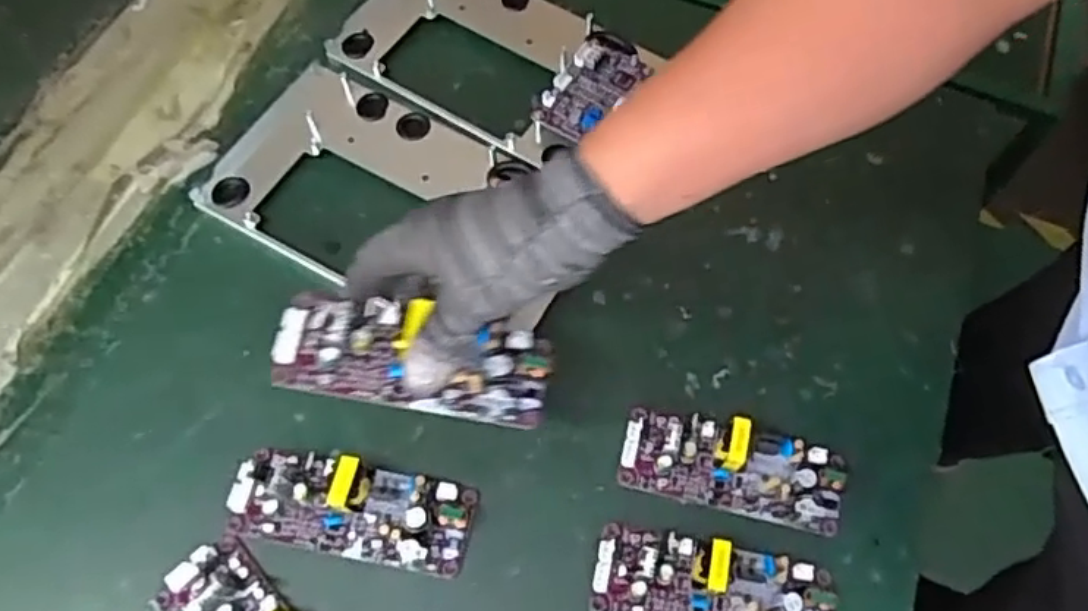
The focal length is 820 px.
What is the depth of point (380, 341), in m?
0.43
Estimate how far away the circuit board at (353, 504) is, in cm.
49.4
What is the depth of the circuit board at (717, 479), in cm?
52.3
